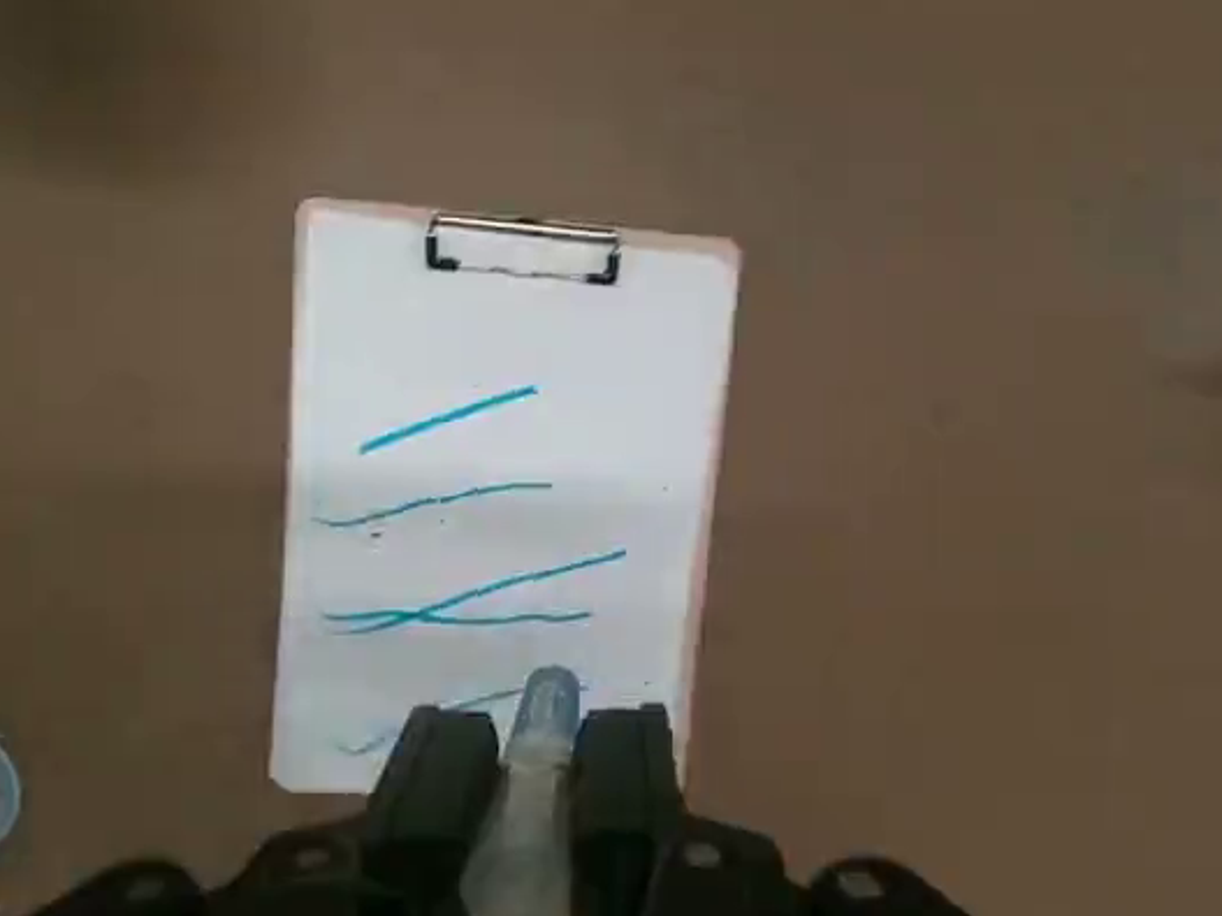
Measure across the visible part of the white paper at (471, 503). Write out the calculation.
Actual size ≈ 21.7 cm
Endpoints: (291, 495), (708, 515)
Apparent size = sqrt((708 - 291)^2 + (515 - 495)^2) = 417 px
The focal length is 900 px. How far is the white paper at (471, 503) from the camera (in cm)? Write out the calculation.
Distance = focal length * actual size / apparent size = 900 * 21.7 / 417 = 46.8 cm
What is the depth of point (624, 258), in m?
0.454
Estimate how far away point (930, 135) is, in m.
0.468
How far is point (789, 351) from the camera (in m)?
0.477
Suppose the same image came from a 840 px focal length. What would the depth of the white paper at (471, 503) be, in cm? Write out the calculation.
Distance = focal length * actual size / apparent size = 840 * 21.7 / 417 = 43.7 cm
